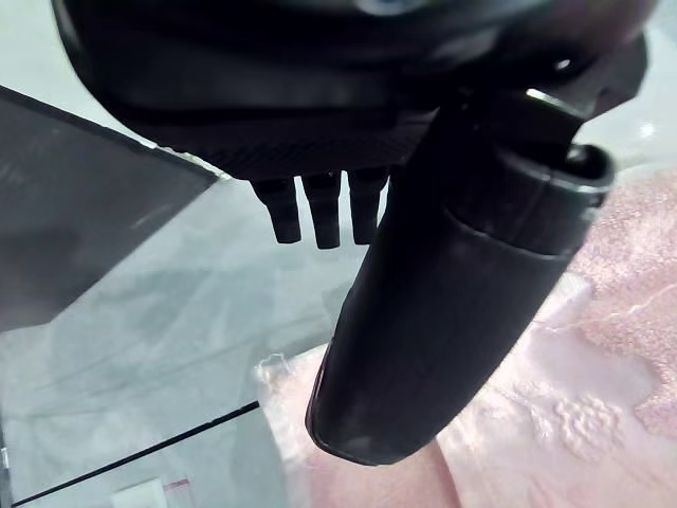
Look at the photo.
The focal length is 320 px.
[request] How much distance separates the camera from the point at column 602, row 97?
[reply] I'd estimate 2.0 inches.
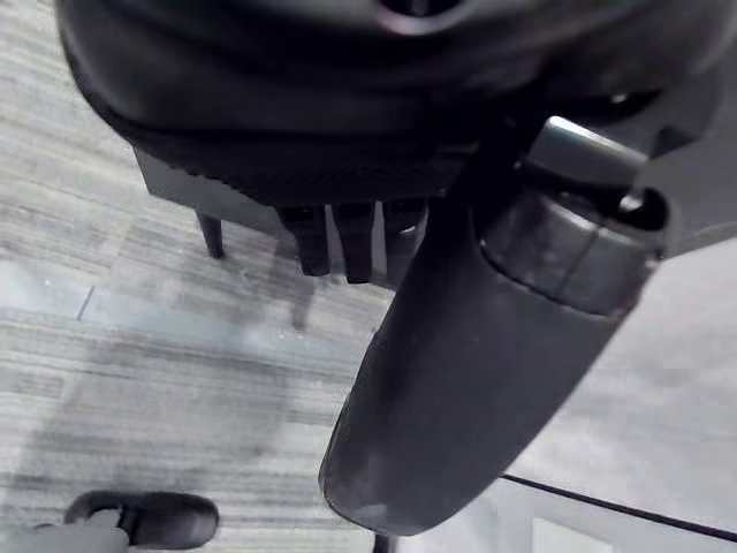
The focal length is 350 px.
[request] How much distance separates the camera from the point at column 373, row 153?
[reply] I'd estimate 2.5 inches.
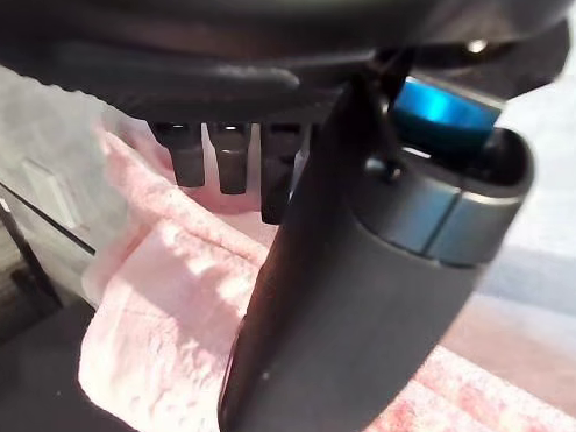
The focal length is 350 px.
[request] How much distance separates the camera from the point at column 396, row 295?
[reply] I'd estimate 2.2 inches.
